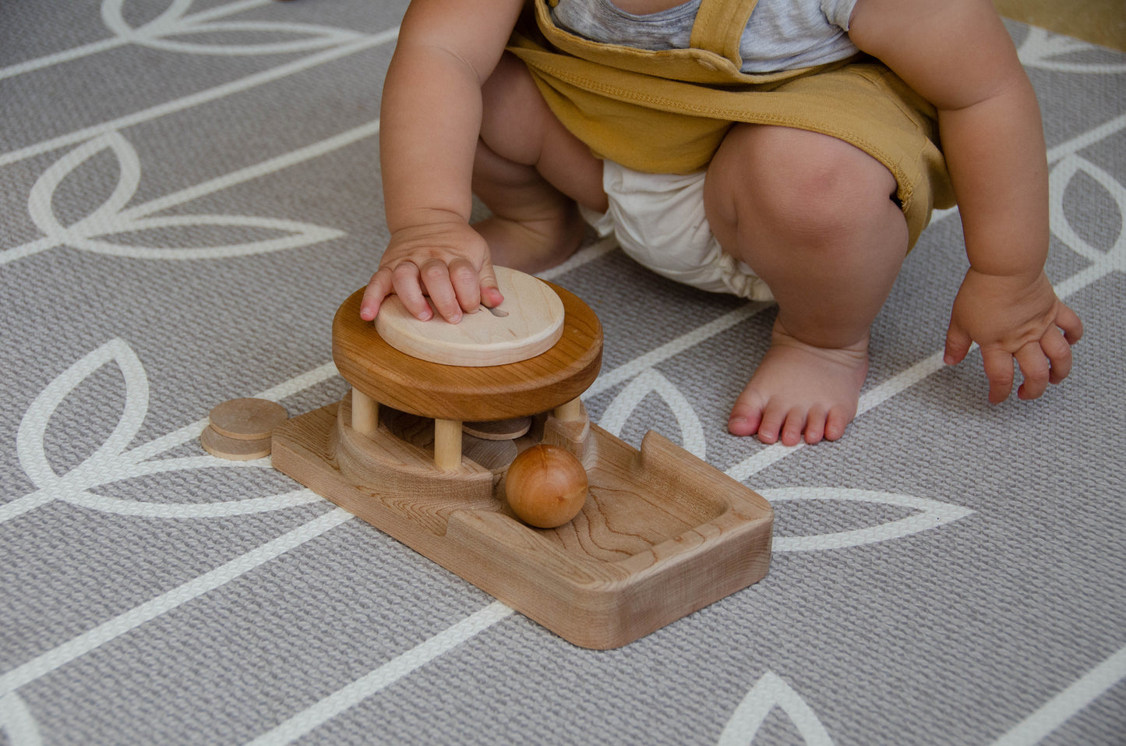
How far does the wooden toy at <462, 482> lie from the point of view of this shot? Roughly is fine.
80 centimeters
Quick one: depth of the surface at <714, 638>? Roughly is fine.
78 centimeters
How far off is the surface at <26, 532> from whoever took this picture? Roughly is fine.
81 centimeters
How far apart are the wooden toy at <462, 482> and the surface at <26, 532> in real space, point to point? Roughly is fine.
20 centimeters
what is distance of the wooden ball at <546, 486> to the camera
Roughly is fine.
78 centimeters
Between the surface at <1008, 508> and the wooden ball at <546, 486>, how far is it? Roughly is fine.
24 centimeters
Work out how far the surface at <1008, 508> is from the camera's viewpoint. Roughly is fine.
85 centimeters
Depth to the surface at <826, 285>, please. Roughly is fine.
89 centimeters
